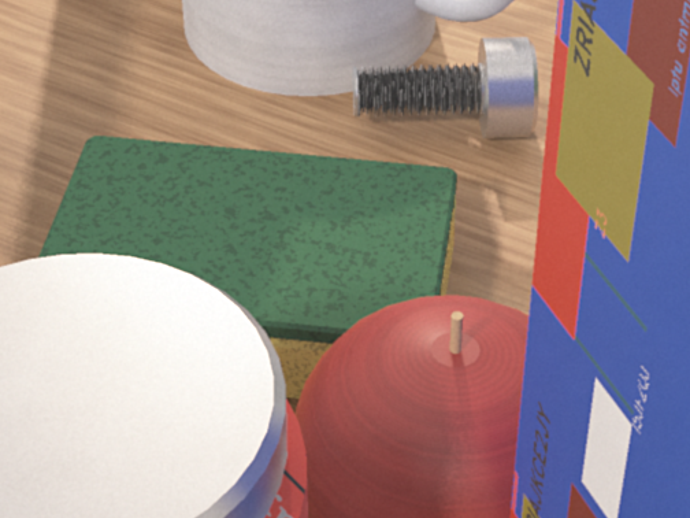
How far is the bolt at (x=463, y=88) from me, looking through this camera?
Around 20.6 inches.
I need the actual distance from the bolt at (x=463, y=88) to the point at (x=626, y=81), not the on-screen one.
10.5 inches
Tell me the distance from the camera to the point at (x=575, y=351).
Close to 11.9 inches.
